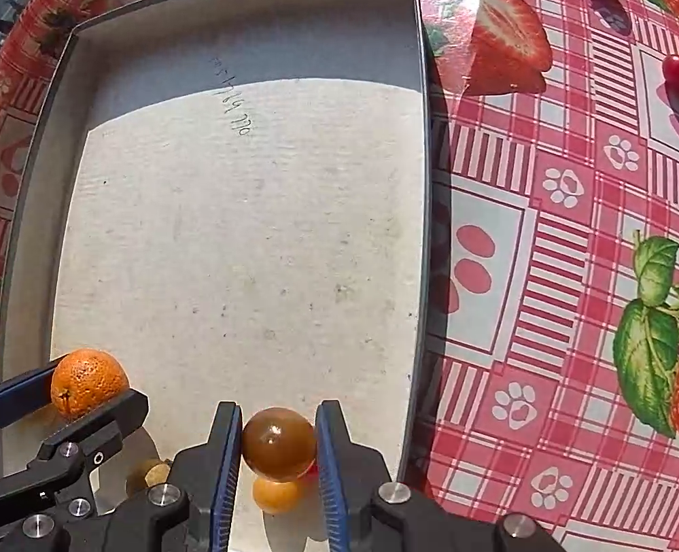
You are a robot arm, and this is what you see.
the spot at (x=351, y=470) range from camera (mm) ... 86
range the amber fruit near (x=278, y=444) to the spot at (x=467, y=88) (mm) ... 172
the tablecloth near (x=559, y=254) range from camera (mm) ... 159
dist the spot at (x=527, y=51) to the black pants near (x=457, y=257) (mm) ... Not in this picture
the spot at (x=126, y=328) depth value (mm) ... 188
